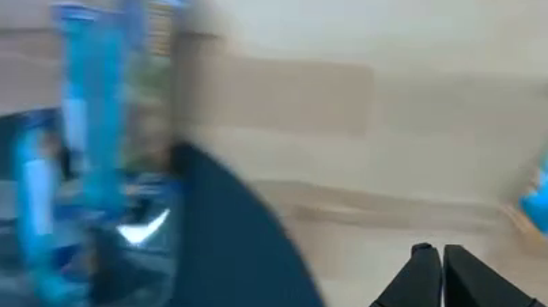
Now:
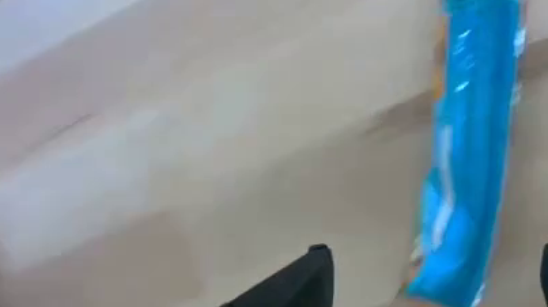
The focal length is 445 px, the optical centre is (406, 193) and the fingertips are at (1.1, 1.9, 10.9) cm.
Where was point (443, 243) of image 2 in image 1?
out of view
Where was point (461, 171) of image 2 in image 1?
out of view
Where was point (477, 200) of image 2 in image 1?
out of view
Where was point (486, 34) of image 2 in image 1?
out of view
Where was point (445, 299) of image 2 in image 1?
[537, 220]
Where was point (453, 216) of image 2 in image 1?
out of view
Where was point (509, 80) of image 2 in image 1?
out of view
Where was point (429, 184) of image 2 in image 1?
out of view
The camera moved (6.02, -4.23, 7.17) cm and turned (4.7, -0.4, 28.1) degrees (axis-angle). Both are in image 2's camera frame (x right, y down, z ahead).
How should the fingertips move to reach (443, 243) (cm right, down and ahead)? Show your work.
In image 1: out of view, so can't triangulate
Depth by eye ≈ 16.0 cm
Right of the camera = (x - centre x) × depth / focal length = (443 - 406) × 16.0 / 445 = 1.3 cm
Down from the camera = (y - centre y) × depth / focal length = (243 - 193) × 16.0 / 445 = 1.8 cm
From the fingertips = (right, down, depth) - fingertips = (1.3, 1.8, 16.0) - (1.1, 1.9, 10.9) = (0.2, -0.1, 5.1) cm
If I closed now, would that point be between the fingertips? no
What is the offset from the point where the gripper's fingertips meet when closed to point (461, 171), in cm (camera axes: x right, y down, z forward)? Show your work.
In image 1: out of view, so can't triangulate
Depth by eye ≈ 15.7 cm
Right of the camera = (x - centre x) × depth / focal length = (461 - 406) × 15.7 / 445 = 1.9 cm
Down from the camera = (y - centre y) × depth / focal length = (171 - 193) × 15.7 / 445 = -0.8 cm
From the fingertips = (right, down, depth) - fingertips = (1.9, -0.8, 15.7) - (1.1, 1.9, 10.9) = (0.8, -2.7, 4.8) cm
If I closed now, would that point be between the fingertips? no
